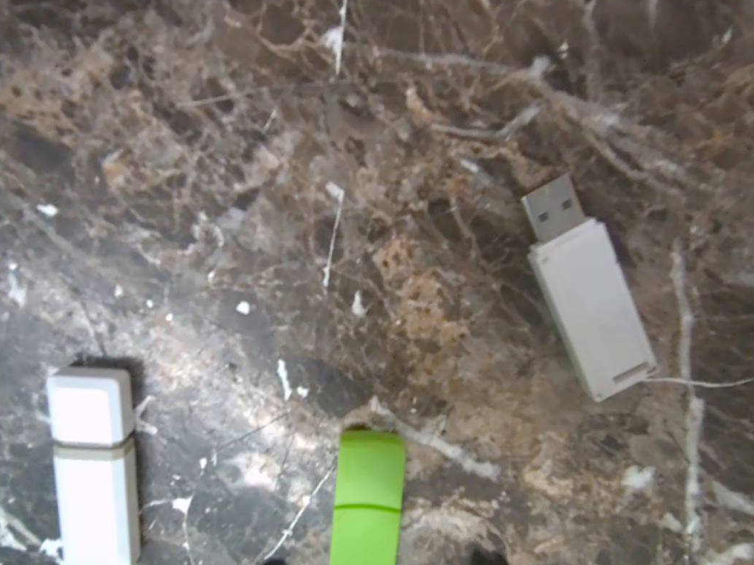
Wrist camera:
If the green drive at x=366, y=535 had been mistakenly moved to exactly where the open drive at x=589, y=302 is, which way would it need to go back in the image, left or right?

Left

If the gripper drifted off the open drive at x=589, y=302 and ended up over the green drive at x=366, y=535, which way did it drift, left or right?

Left

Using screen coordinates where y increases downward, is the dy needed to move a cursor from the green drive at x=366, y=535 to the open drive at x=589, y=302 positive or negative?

Negative

